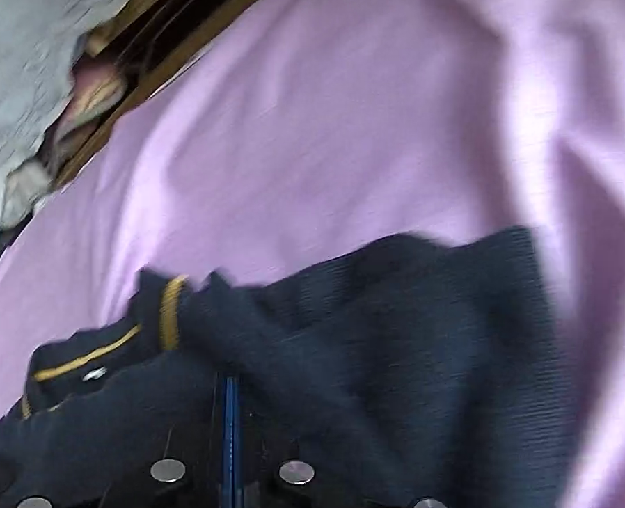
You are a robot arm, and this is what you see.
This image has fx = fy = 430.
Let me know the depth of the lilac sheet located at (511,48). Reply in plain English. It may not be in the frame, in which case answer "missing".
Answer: The lilac sheet located at (511,48) appears at a camera distance of 12.6cm.
